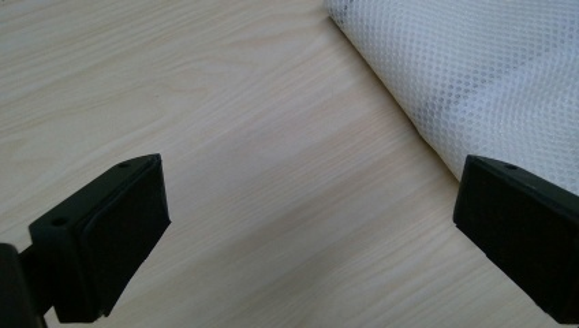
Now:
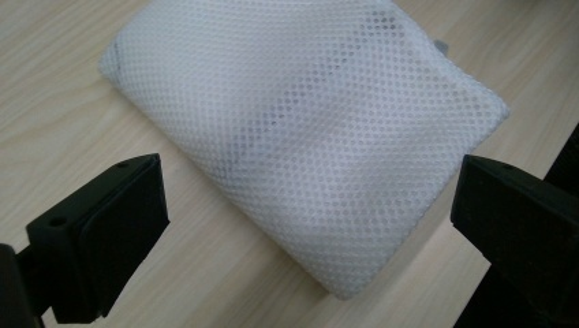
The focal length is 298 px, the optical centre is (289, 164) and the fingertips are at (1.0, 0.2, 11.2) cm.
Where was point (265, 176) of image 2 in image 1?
[471, 126]
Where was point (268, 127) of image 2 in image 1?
[492, 80]
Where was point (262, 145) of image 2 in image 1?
[477, 97]
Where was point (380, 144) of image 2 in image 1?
out of view
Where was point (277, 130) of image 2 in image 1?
[501, 84]
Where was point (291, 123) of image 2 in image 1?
[514, 81]
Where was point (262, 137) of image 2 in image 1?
[483, 87]
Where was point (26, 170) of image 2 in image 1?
[247, 69]
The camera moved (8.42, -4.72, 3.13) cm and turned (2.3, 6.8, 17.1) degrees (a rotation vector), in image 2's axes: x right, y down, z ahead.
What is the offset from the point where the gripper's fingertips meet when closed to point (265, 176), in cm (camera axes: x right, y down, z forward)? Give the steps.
In image 1: (471, 126)
Lens distortion: small
With the camera's turn undone = (471, 126) rotated by (-2.3, -6.8, -17.1) degrees = (409, 96)
Parallax in x = 409 - 265 = 144 px
Pixels from centre = 409 - 289 = 120 px
Depth = (focal length * move right - pixels from centre * move ahead) / parallax = (298 * 8.42 - 120 * 3.13) / 144 = (2509.16 - 375.6) / 144 = 2133.56 / 144 = 14.8 cm
Right of the camera = (x - centre x) * depth / focal length = (265 - 289) * 14.8 / 298 = -1.2 cm
Down from the camera = (y - centre y) * depth / focal length = (176 - 164) * 14.8 / 298 = 0.6 cm
Offset = (right, down, depth) - fingertips = (-1.2, 0.6, 14.8) - (1.0, 0.2, 11.2) = (-2.2, 0.4, 3.6) cm
Between the fingers? no
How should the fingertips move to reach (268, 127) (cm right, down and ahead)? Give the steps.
In image 1: (492, 80)
Lens distortion: small
With the camera's turn undone = (492, 80) rotated by (-2.3, -6.8, -17.1) degrees = (414, 51)
Parallax in x = 414 - 268 = 146 px
Pixels from centre = 414 - 289 = 125 px
Depth = (focal length * move right - pixels from centre * move ahead) / parallax = (298 * 8.42 - 125 * 3.13) / 146 = (2509.16 - 391.25) / 146 = 2117.91 / 146 = 14.5 cm
Right of the camera = (x - centre x) * depth / focal length = (268 - 289) * 14.5 / 298 = -1.0 cm
Down from the camera = (y - centre y) * depth / focal length = (127 - 164) * 14.5 / 298 = -1.8 cm
Offset = (right, down, depth) - fingertips = (-1.0, -1.8, 14.5) - (1.0, 0.2, 11.2) = (-2.0, -2.0, 3.3) cm
Between the fingers? no
